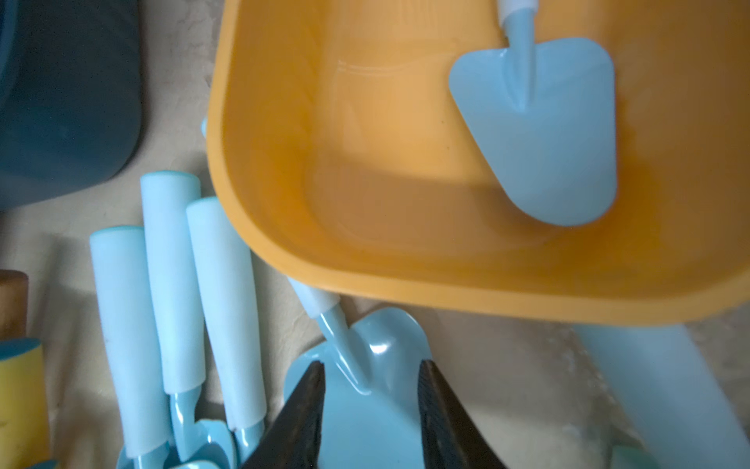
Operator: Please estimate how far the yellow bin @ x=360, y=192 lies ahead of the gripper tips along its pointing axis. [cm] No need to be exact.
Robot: The fingertips would draw level with the yellow bin @ x=360, y=192 after a forward move of 7 centimetres.
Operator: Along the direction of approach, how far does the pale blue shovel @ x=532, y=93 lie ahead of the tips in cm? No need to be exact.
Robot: For the fingertips to be even with the pale blue shovel @ x=532, y=93, the arm must advance 8 centimetres.
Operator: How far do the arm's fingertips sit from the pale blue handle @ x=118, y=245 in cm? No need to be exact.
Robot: Straight-line range from the fingertips to the pale blue handle @ x=118, y=245: 14 centimetres.
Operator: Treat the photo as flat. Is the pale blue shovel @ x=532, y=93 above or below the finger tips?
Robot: The pale blue shovel @ x=532, y=93 appears above the finger tips in the photo.
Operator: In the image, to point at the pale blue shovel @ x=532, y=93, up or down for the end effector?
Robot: For the jaws to point directly at the pale blue shovel @ x=532, y=93, the camera frame direction is up.
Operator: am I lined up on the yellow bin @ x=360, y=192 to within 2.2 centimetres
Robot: No
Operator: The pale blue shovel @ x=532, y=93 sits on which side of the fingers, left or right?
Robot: The pale blue shovel @ x=532, y=93 is positioned to the gripper's right.
